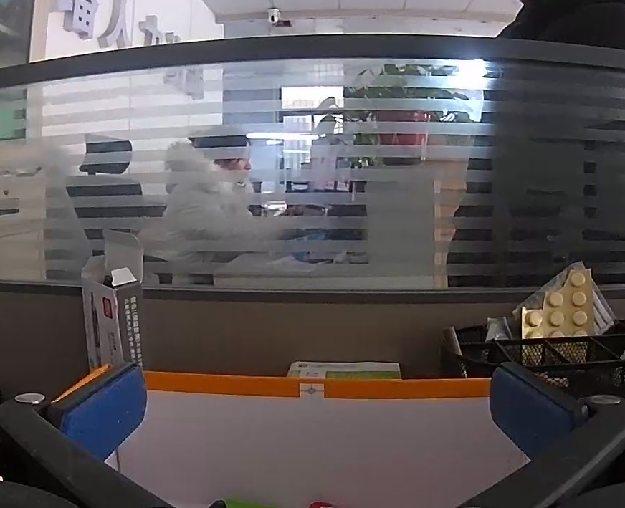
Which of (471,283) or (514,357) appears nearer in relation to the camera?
(514,357)

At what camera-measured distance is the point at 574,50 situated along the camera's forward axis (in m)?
0.405

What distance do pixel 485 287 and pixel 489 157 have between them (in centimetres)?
11.1

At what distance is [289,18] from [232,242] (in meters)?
4.605

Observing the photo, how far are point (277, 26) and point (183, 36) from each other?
1173 mm

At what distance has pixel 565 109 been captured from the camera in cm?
41.7

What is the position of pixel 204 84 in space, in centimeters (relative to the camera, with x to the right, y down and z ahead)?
(-9.4, -14.8, 44.4)

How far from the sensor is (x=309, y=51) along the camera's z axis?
0.431 meters

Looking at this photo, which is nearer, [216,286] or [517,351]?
[517,351]

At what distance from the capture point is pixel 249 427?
32.8 centimetres

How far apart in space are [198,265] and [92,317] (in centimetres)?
10.5

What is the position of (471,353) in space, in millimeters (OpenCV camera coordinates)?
(120, 76, 388)

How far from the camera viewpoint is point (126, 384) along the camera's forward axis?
11.1 centimetres

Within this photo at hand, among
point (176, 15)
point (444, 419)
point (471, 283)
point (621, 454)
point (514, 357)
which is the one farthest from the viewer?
point (176, 15)

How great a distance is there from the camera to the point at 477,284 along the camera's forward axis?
44.7 cm

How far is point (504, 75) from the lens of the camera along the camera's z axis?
0.419m

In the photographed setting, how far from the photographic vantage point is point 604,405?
0.083 meters

